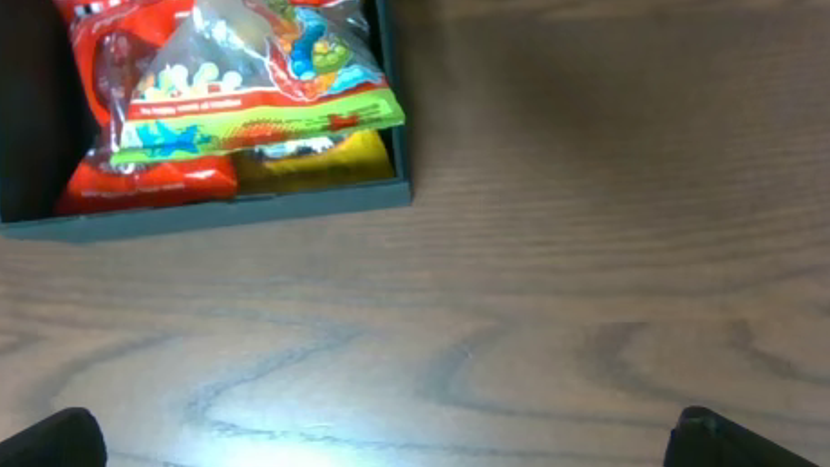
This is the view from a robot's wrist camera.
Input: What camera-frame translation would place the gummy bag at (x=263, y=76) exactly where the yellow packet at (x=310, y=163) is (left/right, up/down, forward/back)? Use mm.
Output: 14 mm to the right / 31 mm down / 56 mm forward
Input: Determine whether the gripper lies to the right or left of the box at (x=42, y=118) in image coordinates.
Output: right
